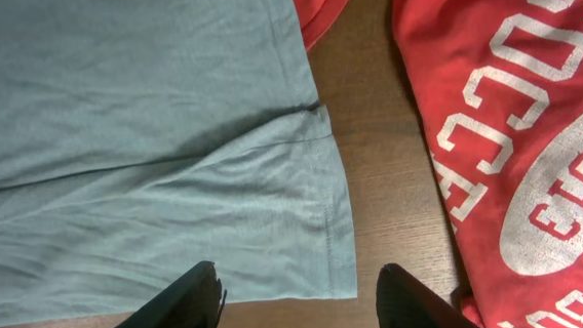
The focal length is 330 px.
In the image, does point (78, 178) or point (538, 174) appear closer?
point (538, 174)

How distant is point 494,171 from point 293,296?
0.186 m

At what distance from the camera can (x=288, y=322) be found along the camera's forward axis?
29.0 cm

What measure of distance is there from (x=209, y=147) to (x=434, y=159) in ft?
0.567

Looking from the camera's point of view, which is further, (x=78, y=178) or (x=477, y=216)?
(x=78, y=178)

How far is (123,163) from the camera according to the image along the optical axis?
269 mm

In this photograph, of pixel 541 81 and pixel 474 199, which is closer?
pixel 541 81

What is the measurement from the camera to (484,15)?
210 mm

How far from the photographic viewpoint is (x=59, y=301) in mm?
296

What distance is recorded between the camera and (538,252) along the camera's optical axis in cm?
22.0

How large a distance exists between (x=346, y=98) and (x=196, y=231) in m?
0.161

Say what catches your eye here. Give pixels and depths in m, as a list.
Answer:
- red shirt [527,128]: 0.213 m

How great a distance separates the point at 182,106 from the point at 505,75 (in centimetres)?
22.8

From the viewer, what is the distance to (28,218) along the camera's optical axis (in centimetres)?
28.2

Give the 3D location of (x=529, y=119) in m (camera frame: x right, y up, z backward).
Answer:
(0.154, 0.029, -0.211)

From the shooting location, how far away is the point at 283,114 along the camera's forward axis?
25.5 centimetres

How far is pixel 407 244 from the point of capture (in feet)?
0.890

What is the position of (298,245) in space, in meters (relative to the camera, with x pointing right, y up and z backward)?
(0.006, -0.067, -0.275)
